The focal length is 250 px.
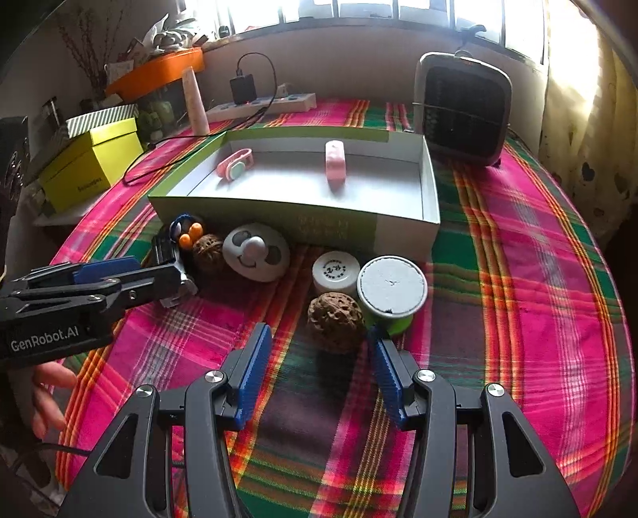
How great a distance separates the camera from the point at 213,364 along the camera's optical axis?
122 mm

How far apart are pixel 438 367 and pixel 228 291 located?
0.135 metres

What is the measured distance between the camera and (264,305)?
14.5 centimetres

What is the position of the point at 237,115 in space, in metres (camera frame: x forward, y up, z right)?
(0.427, 0.319, -0.167)

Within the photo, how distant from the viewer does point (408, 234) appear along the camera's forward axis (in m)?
0.138

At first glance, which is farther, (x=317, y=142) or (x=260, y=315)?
(x=317, y=142)

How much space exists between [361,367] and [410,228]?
82 millimetres

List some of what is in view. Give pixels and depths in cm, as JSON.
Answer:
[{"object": "shallow green-sided cardboard box", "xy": [319, 225], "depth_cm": 15.5}, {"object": "pale disc", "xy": [235, 163], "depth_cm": 23.5}, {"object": "brown wrinkled walnut", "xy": [336, 321], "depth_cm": 10.8}, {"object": "small white round container", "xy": [336, 271], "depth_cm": 13.4}, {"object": "white lid", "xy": [392, 288], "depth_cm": 10.9}, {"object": "pink rounded clip", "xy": [335, 161], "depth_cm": 20.5}]

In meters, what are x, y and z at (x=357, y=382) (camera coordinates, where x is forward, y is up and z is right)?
(0.112, -0.057, 0.020)

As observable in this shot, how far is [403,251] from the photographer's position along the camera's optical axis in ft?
0.492

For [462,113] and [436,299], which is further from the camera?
[462,113]

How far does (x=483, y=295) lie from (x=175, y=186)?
0.937ft

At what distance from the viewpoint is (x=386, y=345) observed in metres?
0.096

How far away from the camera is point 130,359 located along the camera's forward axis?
0.124 meters

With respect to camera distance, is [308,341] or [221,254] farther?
[221,254]

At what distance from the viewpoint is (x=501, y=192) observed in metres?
0.204

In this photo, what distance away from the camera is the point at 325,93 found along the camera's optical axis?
0.499 meters

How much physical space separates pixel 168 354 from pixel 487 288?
0.211m
